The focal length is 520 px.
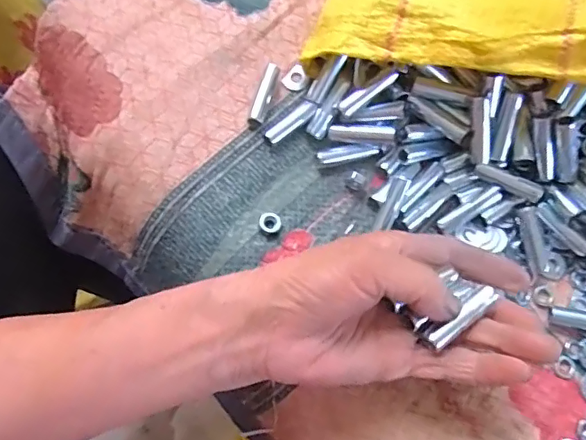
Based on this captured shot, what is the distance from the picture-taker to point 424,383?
0.322m

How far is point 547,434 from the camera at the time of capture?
327 mm

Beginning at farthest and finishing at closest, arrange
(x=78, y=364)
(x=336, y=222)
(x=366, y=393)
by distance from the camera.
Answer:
1. (x=336, y=222)
2. (x=366, y=393)
3. (x=78, y=364)

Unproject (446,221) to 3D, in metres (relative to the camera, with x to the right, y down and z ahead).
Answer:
(0.099, 0.001, 0.344)

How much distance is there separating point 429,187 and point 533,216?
6.6 cm

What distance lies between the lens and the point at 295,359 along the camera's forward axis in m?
0.261

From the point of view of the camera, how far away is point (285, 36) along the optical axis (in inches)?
14.33

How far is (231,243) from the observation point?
1.061ft

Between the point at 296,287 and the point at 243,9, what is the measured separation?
0.213 metres

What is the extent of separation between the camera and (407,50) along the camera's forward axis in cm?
30.5

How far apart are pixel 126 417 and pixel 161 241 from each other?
110 millimetres

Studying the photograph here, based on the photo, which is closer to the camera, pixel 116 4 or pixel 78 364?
pixel 78 364

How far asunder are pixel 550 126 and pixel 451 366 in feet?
0.526

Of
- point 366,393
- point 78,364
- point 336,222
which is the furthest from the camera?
point 336,222

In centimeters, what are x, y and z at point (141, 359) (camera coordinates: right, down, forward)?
(-7.5, 6.9, 25.6)

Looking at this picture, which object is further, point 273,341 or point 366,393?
point 366,393

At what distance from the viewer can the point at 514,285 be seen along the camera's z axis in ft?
0.948

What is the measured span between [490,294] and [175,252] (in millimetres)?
185

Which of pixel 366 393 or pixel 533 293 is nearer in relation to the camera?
pixel 366 393

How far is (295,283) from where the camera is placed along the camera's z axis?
25.3 cm

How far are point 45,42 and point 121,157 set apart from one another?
106 millimetres

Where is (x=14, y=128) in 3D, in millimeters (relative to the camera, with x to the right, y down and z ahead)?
(-175, -57, 320)

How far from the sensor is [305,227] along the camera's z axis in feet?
1.105
